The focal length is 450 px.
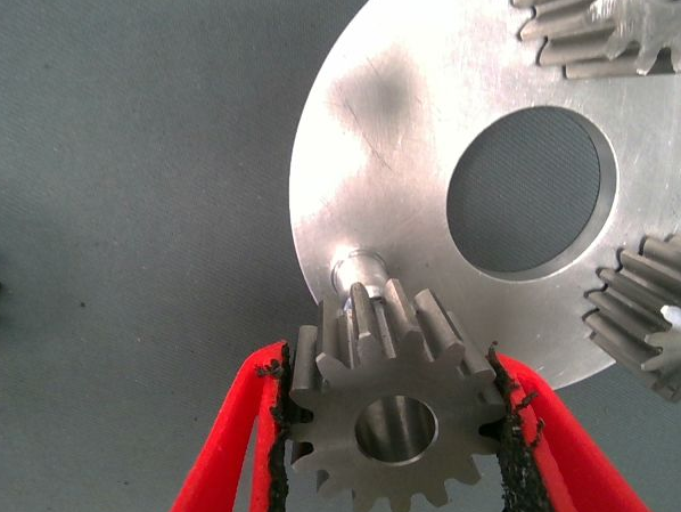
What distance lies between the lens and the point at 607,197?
5.47 inches

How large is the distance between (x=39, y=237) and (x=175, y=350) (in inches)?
2.05

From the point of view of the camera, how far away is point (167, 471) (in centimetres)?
16.0

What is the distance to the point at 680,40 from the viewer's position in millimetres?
95

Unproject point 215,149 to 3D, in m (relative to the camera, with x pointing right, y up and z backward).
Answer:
(-0.035, 0.030, -0.125)

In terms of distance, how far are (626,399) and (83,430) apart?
0.663 feet

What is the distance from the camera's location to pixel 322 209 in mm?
129

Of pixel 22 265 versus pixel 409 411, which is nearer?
pixel 409 411

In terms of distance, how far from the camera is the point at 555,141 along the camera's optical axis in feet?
0.441

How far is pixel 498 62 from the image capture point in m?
0.119

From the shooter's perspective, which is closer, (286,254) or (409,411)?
(409,411)

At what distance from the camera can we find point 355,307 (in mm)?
87

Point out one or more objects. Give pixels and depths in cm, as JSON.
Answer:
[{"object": "bare peg", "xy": [358, 268], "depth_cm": 12.5}, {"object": "smaller gear", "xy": [395, 415], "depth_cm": 8.9}, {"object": "round plate", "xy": [428, 148], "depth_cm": 12.5}]

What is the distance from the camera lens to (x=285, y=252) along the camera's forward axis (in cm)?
13.6

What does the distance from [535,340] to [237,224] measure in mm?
105

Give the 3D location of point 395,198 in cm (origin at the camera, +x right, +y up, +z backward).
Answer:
(1.6, 1.7, -12.9)

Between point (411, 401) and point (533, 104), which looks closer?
point (411, 401)

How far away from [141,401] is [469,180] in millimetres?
129
